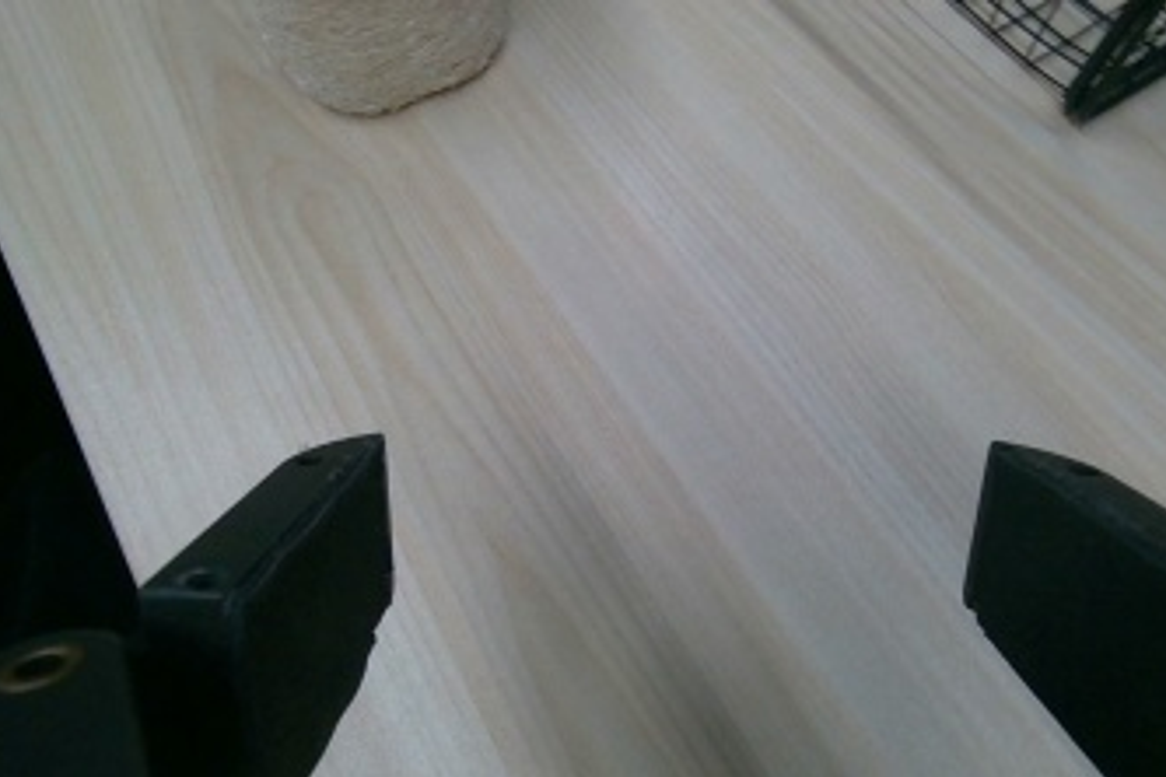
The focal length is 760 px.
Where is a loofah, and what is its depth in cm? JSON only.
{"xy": [372, 54], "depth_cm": 18.3}
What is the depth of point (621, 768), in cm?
14.4
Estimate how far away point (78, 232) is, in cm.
19.0
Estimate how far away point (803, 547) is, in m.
0.16
